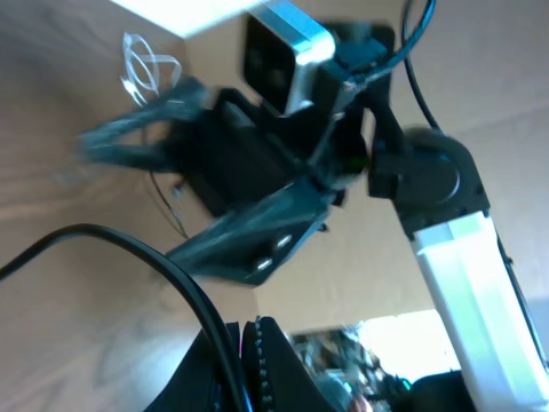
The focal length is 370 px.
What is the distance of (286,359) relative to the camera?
0.07 metres

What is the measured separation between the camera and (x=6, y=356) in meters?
0.34

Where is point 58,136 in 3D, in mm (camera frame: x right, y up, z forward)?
(-284, 91, 464)

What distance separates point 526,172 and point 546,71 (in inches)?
7.96

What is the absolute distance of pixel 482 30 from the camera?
790 mm

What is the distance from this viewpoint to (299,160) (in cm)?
23.5

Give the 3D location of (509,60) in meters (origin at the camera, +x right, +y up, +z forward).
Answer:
(0.475, 0.296, 0.793)

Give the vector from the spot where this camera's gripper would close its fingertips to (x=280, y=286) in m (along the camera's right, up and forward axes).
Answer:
(0.024, -0.179, 0.892)

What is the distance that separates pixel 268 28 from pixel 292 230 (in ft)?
0.35

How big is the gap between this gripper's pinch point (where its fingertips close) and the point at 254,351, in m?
0.02

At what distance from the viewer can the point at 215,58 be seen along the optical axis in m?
0.92

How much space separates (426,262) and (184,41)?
85.4 cm

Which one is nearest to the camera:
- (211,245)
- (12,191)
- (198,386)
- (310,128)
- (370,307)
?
(198,386)

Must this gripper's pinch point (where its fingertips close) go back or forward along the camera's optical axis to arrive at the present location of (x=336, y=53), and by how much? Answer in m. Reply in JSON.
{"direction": "forward", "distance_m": 0.103}

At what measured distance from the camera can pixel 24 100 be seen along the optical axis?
0.42 m

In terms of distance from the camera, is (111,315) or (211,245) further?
(111,315)

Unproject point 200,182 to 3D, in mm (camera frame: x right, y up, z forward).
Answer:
(-51, 16, 255)

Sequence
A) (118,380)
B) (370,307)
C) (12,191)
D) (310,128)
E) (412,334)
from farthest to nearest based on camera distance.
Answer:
(412,334) > (370,307) > (118,380) > (12,191) > (310,128)

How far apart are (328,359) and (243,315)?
2.98 m

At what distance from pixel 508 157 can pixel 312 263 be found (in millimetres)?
489

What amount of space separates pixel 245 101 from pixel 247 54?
0.133ft

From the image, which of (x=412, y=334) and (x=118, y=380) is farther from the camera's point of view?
(x=412, y=334)

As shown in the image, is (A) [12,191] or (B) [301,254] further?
(B) [301,254]

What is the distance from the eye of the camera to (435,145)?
267 mm

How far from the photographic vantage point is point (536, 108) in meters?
0.80

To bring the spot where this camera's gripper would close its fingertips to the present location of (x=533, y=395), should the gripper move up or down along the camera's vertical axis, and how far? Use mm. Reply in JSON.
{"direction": "down", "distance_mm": 113}

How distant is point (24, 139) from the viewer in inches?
16.19
